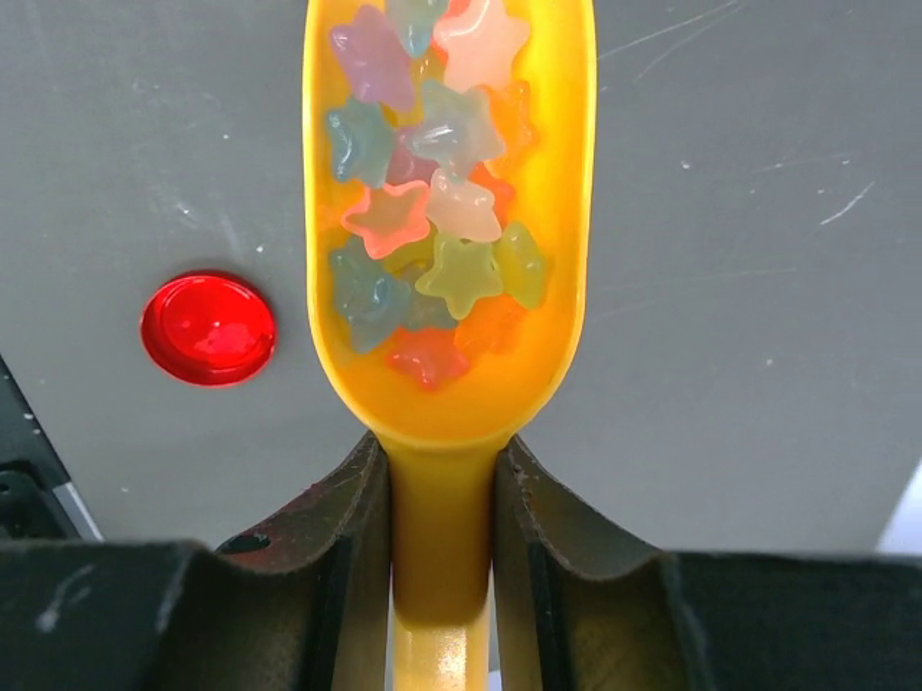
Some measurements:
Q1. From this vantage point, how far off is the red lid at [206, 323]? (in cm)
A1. Roughly 29.4 cm.

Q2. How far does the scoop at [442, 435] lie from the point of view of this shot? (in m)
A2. Roughly 0.112 m from the viewpoint.

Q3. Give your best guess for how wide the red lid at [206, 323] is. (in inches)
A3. Maybe 2.6 in.

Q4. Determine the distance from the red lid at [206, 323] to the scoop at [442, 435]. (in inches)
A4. Roughly 8.9 in in a straight line.

